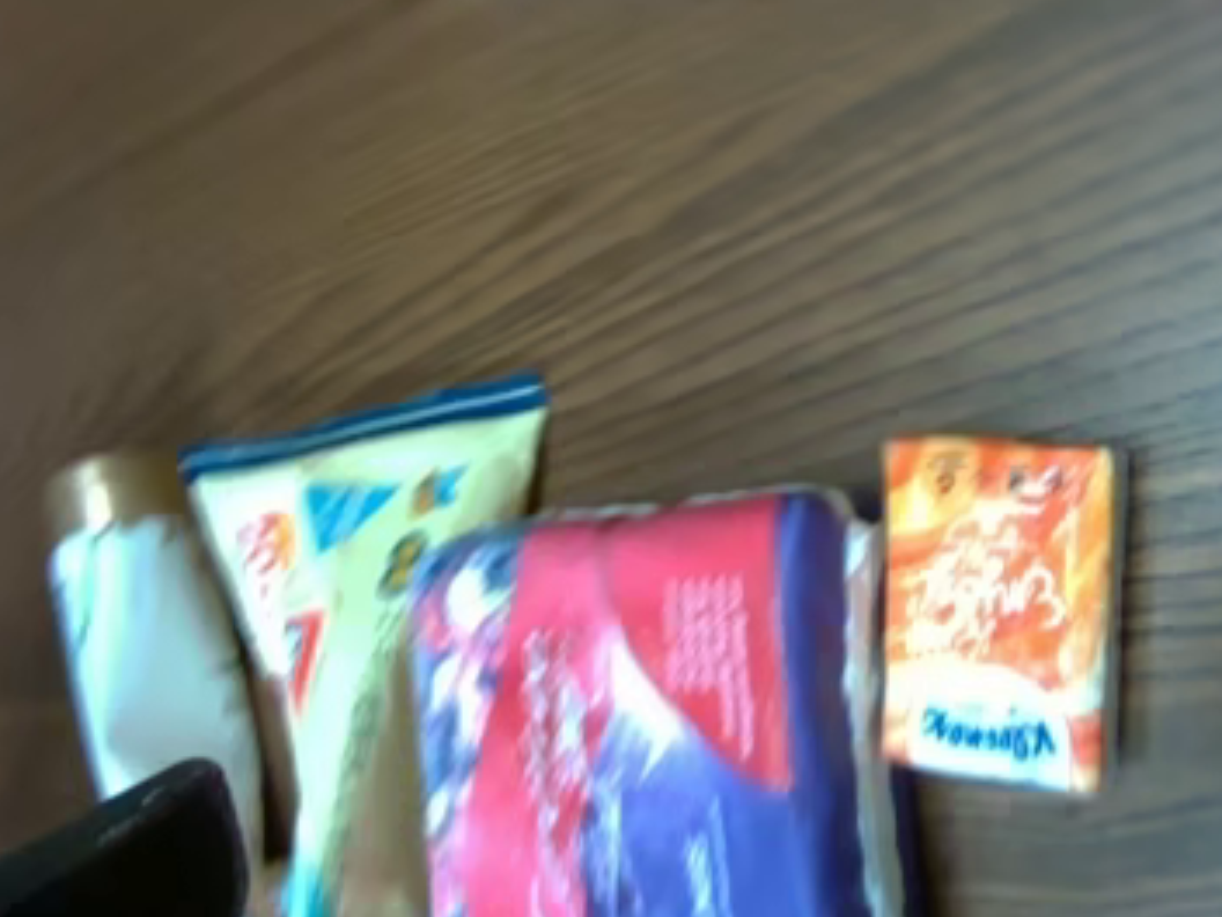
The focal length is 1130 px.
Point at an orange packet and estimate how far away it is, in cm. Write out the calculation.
Position in the image: (1008, 515)
Edges: (1001, 779), (1005, 442)
Span in the image = √((1005 - 1001)² + (779 - 442)²) = 337 px
Real span ≈ 7.3 cm
Depth = focal length · real span / span in the image = 1130 · 7.3 / 337 = 24.5 cm
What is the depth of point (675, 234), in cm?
32.6
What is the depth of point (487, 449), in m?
0.337
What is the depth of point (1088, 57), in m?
0.269
